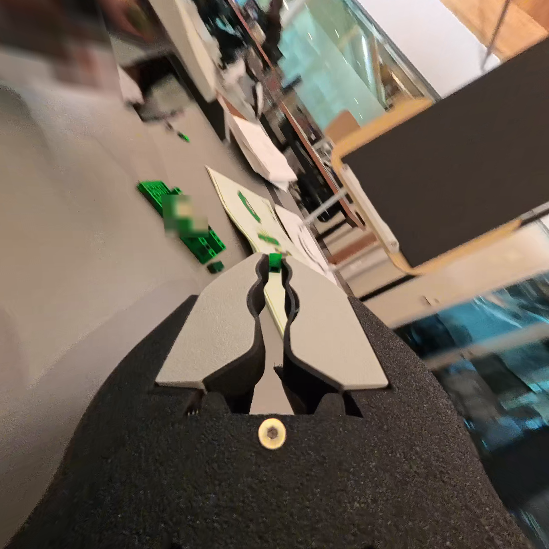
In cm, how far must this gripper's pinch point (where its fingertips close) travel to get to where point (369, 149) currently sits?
47.9

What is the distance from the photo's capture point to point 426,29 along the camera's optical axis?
3.299 metres

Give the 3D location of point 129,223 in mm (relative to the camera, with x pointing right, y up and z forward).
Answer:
(-120, 42, 190)

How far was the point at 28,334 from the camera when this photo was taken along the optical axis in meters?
0.111

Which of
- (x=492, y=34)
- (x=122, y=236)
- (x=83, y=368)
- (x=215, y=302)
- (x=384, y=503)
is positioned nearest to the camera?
(x=384, y=503)

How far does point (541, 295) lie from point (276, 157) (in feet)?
13.488

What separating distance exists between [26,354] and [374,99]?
4.995 m

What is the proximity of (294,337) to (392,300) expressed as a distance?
396.1cm

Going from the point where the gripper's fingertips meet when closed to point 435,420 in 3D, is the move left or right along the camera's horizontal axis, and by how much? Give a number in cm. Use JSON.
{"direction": "right", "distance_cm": 3.9}

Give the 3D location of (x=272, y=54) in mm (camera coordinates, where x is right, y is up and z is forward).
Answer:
(-21, 2868, 3003)

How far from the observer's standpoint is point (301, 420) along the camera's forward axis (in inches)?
2.04

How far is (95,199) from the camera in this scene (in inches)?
6.92

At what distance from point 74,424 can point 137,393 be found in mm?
84

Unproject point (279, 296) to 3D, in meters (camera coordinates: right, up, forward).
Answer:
(0.007, -0.031, 0.325)

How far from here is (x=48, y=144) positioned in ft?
0.553

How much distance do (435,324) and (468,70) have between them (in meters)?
3.475

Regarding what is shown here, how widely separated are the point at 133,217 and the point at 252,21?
344.1 centimetres

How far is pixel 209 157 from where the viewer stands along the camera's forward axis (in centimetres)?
38.2

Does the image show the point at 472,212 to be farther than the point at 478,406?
No

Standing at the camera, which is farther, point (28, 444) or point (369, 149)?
point (369, 149)

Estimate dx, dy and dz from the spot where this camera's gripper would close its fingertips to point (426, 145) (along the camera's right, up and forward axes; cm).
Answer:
(30.7, 25.1, 32.2)

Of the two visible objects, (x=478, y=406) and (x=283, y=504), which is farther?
(x=478, y=406)

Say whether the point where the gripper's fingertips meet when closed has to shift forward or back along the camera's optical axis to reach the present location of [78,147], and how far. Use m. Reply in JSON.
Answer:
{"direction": "forward", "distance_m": 0.044}

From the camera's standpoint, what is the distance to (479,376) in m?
3.089

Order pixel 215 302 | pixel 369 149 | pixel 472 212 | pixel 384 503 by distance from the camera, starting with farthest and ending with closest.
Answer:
pixel 369 149 > pixel 472 212 > pixel 215 302 > pixel 384 503

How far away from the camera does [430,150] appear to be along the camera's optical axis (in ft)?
1.516

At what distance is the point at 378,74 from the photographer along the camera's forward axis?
3.743 meters
